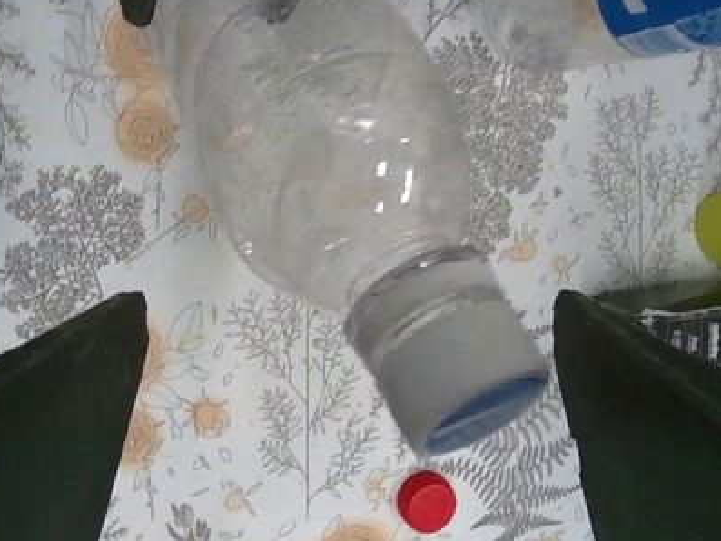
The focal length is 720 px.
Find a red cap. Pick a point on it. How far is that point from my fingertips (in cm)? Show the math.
Where the fingertips would meet: pixel (348, 308), depth ≈ 14.9 cm
Red cap: pixel (429, 500), depth ≈ 38.8 cm
Forward = object depth - fingertip depth = 38.8 - 14.9 = 23.9 cm
Right of the fingertips ≈ 4.2 cm
Down from the fingertips ≈ 13.5 cm
Straight-line distance = √(forward² + right² + down²) = √(23.9² + 4.2² + 13.5²) = 27.8 cm
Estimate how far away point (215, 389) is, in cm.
35.5
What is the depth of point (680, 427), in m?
0.09
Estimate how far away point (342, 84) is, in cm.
14.1
